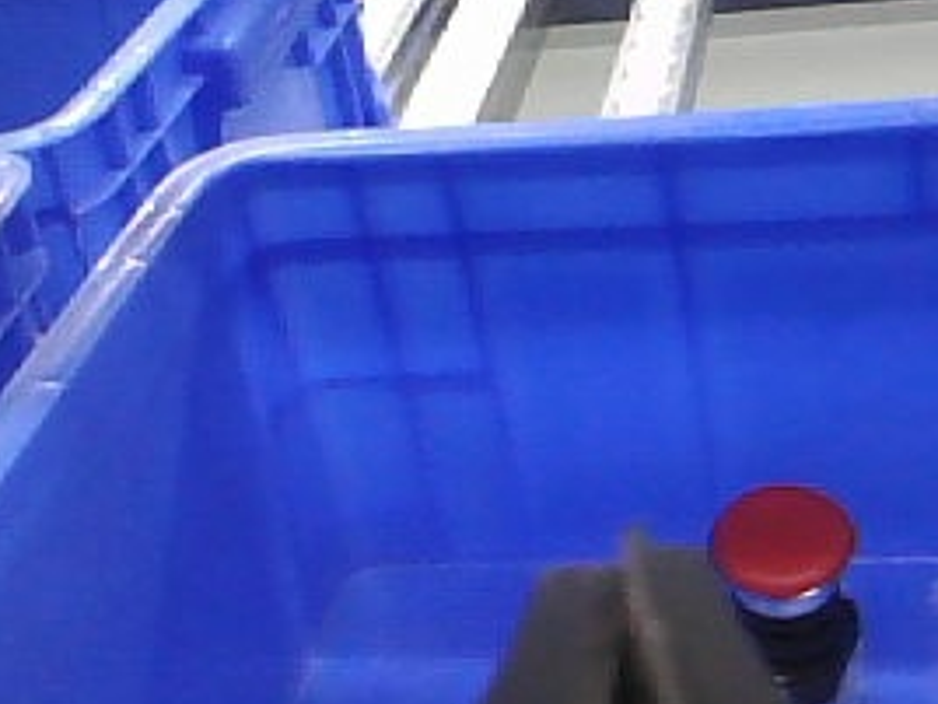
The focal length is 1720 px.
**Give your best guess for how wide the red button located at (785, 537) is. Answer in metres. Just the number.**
0.038

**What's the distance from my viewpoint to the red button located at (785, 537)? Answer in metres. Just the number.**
0.458

